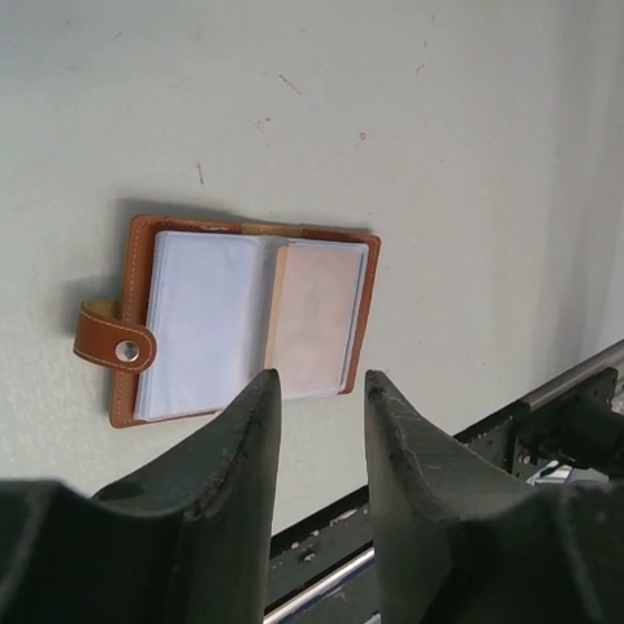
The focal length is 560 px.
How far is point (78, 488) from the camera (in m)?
0.272
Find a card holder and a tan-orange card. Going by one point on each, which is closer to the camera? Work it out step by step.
Card holder: at (247, 319), depth ≈ 29.6 cm
Tan-orange card: at (316, 319), depth ≈ 32.7 cm
Comparison: 29.6 < 32.7
Closer to the camera: card holder
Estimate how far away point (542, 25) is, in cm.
39.9
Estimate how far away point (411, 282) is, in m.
0.386
